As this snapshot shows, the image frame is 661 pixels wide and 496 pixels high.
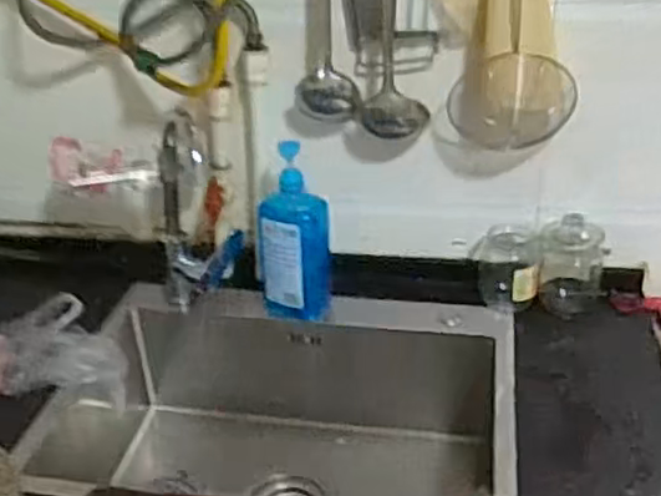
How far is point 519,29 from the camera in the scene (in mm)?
1023

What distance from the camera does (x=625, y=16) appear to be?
43.37 inches

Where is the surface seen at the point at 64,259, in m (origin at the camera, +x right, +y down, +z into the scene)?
(-0.462, 0.021, 1.401)

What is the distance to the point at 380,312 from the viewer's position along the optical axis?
4.079 feet

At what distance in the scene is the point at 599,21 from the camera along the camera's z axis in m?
1.108

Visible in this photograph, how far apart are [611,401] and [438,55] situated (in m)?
0.506

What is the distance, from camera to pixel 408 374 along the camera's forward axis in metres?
1.321

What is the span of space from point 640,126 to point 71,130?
0.863m

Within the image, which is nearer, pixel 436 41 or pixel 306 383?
pixel 436 41

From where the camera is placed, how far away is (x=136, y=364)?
1.281 m

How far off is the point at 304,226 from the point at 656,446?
20.98 inches

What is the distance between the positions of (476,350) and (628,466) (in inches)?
13.26

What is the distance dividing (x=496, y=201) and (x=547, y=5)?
1.090 feet

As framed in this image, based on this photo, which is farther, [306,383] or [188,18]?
[306,383]

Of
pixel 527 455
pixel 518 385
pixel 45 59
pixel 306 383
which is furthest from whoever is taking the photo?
pixel 306 383

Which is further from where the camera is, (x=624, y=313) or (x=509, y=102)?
(x=624, y=313)

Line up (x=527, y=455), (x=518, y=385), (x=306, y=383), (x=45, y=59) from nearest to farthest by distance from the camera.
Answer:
(x=527, y=455) → (x=518, y=385) → (x=45, y=59) → (x=306, y=383)

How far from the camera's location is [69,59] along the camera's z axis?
1.206 meters

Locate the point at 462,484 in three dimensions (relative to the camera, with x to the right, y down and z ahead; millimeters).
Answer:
(203, 364, 1270)

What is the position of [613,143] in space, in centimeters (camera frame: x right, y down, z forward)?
(40.8, -15.0, 119.0)

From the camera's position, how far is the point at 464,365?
1286 millimetres

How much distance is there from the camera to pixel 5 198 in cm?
136.4

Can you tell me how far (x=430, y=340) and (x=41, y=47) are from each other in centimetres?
74.8
